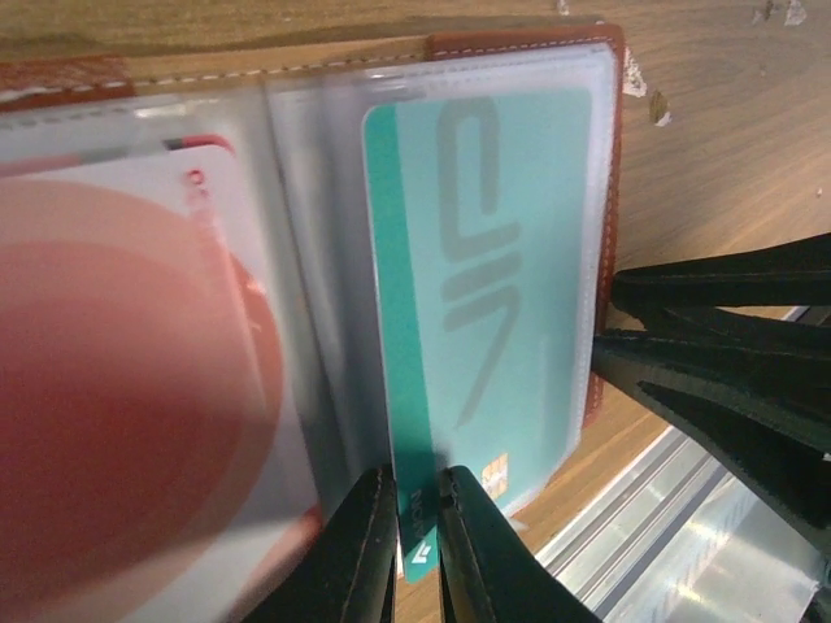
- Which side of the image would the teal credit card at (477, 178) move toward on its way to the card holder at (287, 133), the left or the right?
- left
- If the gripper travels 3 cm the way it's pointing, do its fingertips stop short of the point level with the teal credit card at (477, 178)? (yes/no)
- no
